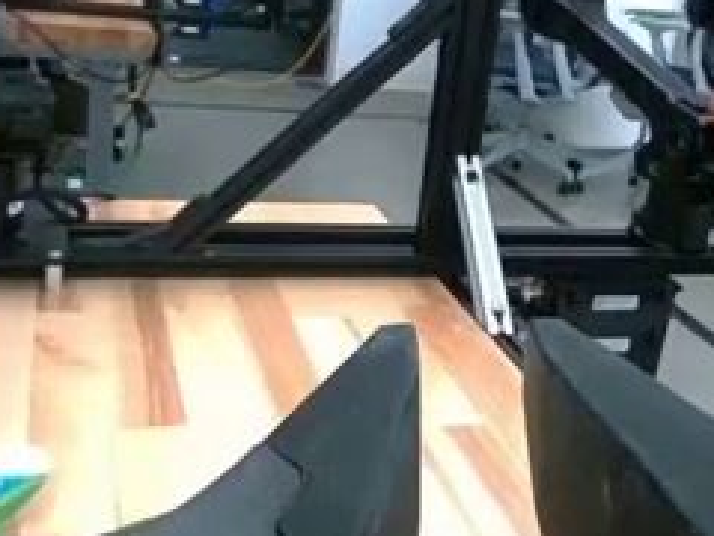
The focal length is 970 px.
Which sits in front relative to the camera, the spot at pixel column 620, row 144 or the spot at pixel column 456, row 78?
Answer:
The spot at pixel column 456, row 78.
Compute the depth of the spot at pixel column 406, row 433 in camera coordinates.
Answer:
0.08 metres.
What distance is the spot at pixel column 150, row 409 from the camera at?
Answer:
0.57 metres.
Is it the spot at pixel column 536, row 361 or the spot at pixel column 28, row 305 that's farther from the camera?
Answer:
The spot at pixel column 28, row 305.
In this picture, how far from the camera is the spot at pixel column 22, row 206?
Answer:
0.73 metres.
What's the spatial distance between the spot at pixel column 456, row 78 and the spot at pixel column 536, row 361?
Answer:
0.68 metres.
